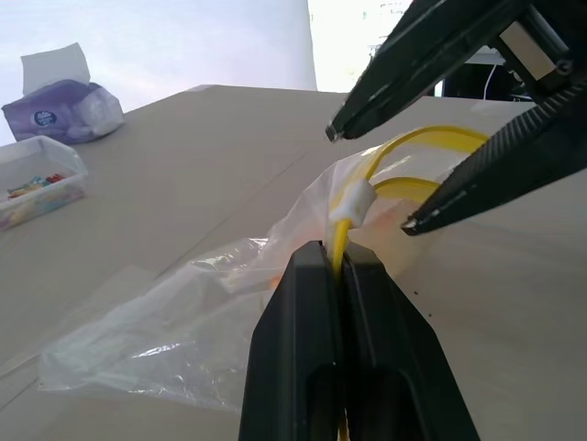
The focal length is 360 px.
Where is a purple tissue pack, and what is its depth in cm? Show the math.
Location: (68, 110)
Edge pixels: (53, 82), (73, 143)
Size in the image = sqrt((73 - 53)^2 + (143 - 82)^2) = 64 px
True size: about 9.6 cm
Distance = focal length * true size / size in the image = 360 * 9.6 / 64 = 54.0 cm
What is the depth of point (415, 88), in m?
0.092
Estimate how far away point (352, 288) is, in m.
0.070
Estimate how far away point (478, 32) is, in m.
0.087
